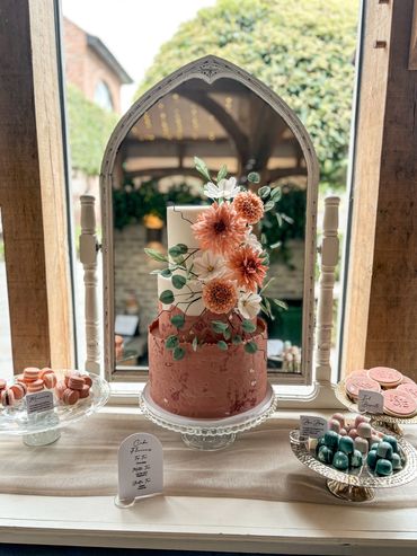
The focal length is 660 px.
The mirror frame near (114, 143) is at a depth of 60.8 in.
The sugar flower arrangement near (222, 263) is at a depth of 51.2 in.
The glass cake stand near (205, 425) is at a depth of 51.1 in.
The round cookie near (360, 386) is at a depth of 58.0 in.
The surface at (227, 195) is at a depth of 52.4 in.
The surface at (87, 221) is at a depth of 60.6 in.
